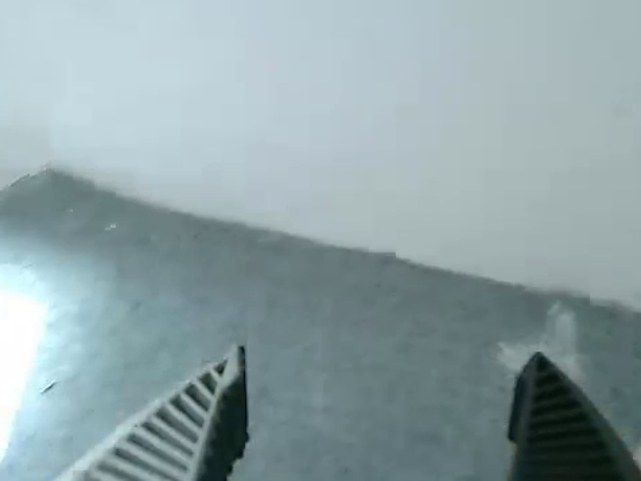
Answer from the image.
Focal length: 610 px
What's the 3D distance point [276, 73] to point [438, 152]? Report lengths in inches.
5.8
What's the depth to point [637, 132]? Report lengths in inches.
17.4
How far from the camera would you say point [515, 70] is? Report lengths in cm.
44.4
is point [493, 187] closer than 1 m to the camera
yes
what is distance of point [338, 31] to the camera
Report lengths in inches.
18.5
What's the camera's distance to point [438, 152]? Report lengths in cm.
50.3
